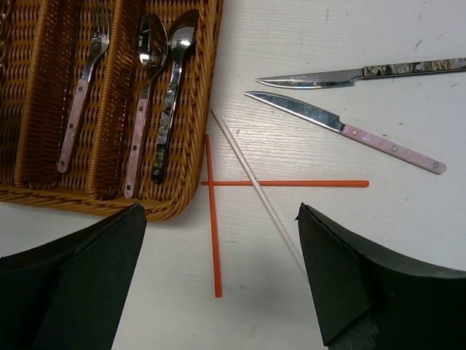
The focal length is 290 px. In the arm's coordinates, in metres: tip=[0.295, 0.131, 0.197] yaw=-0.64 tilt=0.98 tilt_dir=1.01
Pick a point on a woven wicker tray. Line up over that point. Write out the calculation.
Woven wicker tray: at (46, 34)
Spot straight below the gripper: (248, 206)
Gap right in the picture ≈ -0.219 m
Gap up in the picture ≈ 0.190 m
Picture right, in the arm's axes = (cos(yaw), sin(yaw)) = (cos(-0.64), sin(-0.64)) = (0.802, -0.597)
Picture up, in the arm's axes = (-sin(yaw), cos(yaw)) = (0.597, 0.802)
Move = gap right × picture right + gap up × picture up = -0.219 × (0.802, -0.597) + 0.190 × (0.597, 0.802) = (-0.062, 0.283) m
New position = tip + move = (0.295, 0.131) + (-0.062, 0.283) = (0.233, 0.414) m
Distance to move = √((-0.062)² + 0.283²) = 0.290 m
Already lined up (within 0.02 m)? 0.290 ≥ 0.02, so no
